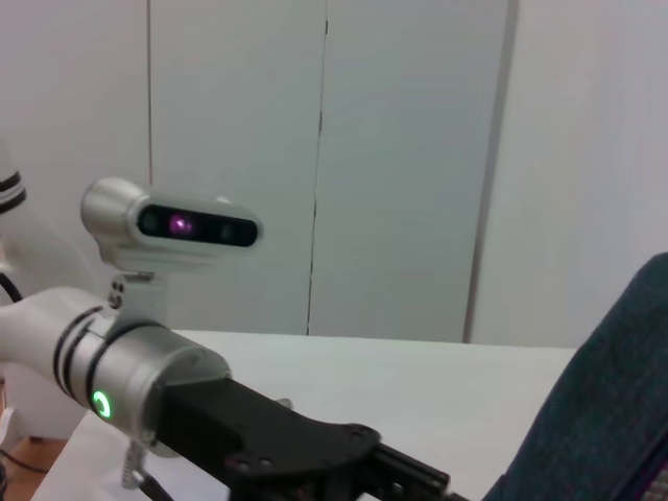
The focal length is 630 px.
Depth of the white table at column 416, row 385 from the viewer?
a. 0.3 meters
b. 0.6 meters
b. 0.6 meters
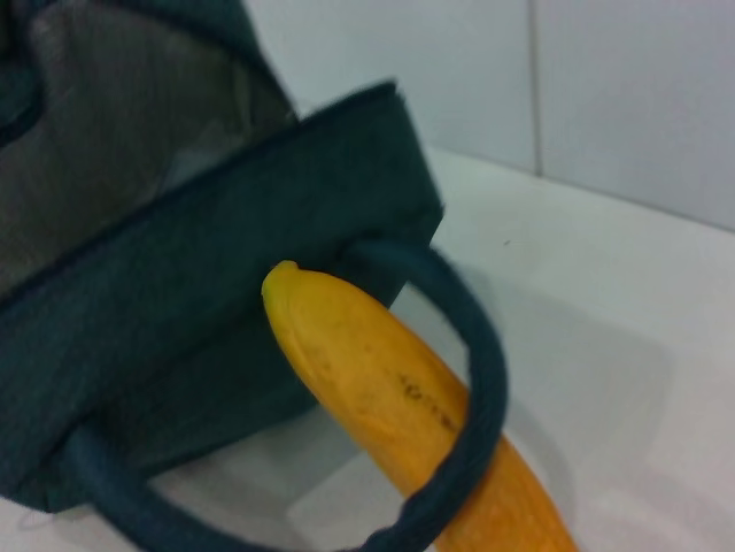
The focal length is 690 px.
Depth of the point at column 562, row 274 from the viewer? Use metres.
0.4 meters
